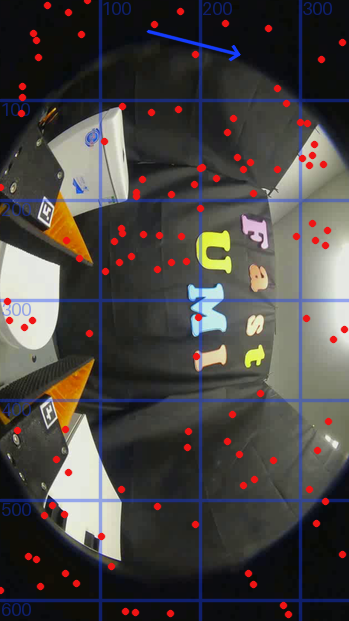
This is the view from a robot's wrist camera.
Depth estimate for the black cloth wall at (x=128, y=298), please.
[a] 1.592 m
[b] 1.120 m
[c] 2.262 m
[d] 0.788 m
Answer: [b] 1.120 m
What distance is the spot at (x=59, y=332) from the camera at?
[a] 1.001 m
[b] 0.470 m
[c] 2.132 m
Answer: [a] 1.001 m
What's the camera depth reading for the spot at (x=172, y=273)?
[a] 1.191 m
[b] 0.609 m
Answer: [a] 1.191 m
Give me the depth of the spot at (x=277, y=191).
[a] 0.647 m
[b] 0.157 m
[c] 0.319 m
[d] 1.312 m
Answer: [d] 1.312 m
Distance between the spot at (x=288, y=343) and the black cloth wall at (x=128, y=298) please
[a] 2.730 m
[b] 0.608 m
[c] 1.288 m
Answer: [a] 2.730 m
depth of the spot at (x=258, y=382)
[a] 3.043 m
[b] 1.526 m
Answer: [b] 1.526 m
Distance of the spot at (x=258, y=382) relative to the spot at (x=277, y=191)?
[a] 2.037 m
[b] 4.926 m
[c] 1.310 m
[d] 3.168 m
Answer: [a] 2.037 m
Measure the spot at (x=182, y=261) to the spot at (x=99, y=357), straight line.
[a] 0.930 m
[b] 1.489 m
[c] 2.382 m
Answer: [a] 0.930 m
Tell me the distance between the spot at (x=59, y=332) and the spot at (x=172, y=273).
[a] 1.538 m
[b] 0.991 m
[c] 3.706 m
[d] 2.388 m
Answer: [b] 0.991 m
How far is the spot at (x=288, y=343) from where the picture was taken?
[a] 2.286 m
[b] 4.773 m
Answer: [a] 2.286 m
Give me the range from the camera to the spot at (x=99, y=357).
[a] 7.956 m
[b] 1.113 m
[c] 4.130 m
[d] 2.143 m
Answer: [b] 1.113 m
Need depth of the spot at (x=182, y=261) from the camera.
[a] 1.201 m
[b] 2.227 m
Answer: [a] 1.201 m
